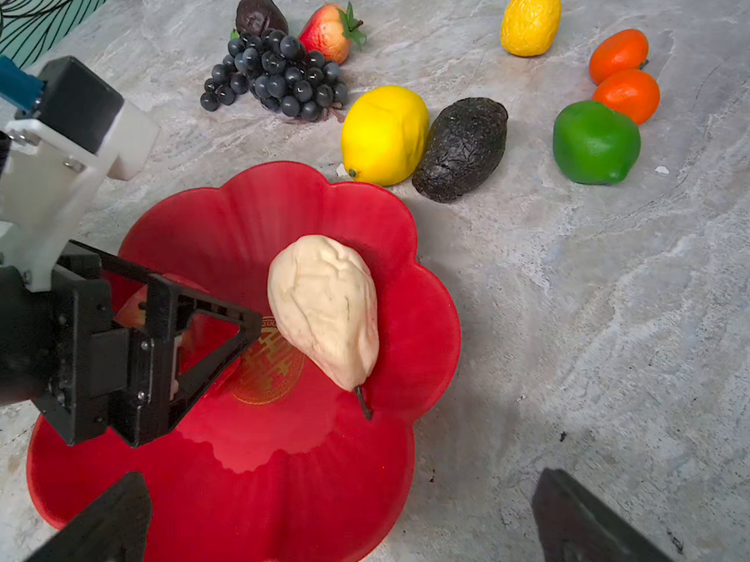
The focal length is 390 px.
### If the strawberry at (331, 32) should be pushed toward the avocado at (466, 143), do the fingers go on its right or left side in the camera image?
Left.

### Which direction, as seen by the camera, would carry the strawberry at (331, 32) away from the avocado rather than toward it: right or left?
Left.

